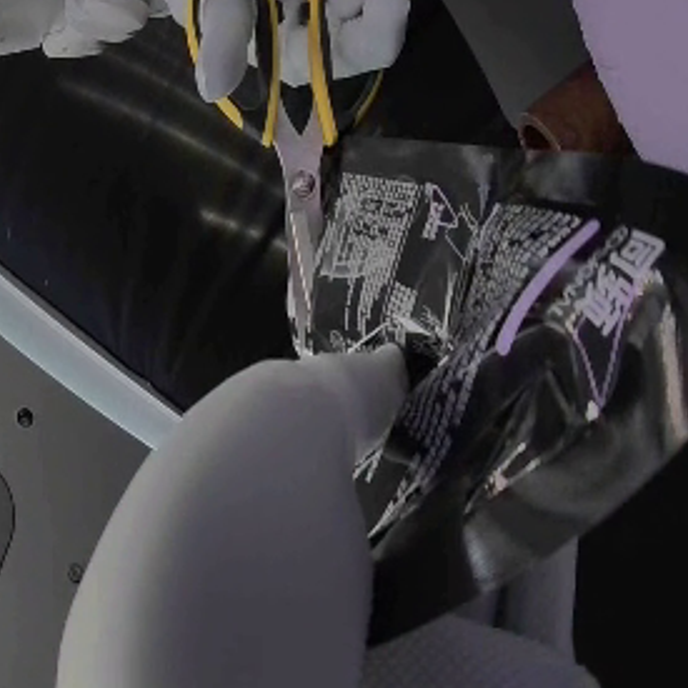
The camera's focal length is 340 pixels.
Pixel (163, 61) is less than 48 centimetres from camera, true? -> No.
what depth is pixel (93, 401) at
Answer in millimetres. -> ~1263 millimetres.
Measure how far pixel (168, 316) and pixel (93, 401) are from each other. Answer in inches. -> ~18.8 inches.
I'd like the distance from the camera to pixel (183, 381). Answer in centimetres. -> ~154.8 centimetres.
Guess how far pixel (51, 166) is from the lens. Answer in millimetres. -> ~1004 millimetres.
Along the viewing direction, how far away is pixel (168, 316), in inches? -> ~53.7 inches.
